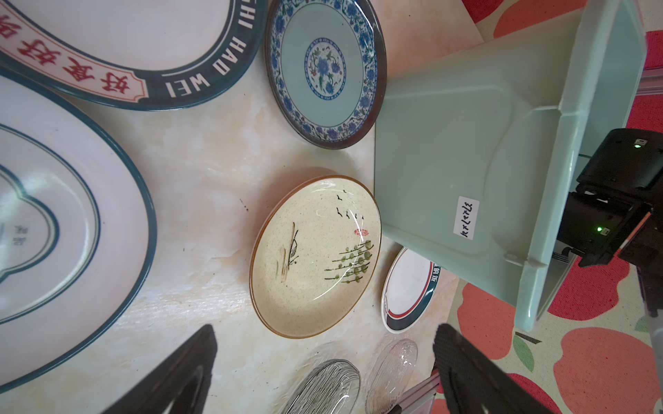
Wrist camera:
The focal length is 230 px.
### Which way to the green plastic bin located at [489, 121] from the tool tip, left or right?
The green plastic bin located at [489, 121]? right.

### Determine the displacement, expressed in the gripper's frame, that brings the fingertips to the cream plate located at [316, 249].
The TCP reaches the cream plate located at [316, 249] after a tool-frame translation of 0.9 cm to the left, 8.5 cm down and 16.6 cm forward.

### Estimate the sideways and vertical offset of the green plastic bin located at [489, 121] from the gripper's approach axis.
To center the green plastic bin located at [489, 121] on the tool axis, the gripper moves 13.7 cm to the right and 5.8 cm up.

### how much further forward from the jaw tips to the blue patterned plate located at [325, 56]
I'd say 21.5 cm.

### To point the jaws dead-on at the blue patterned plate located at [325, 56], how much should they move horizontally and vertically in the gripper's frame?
It's 0.3 cm to the right and 10.7 cm up in the gripper's frame.

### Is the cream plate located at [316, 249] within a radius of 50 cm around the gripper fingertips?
Yes.

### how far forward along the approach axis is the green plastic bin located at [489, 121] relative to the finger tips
Approximately 13.6 cm.

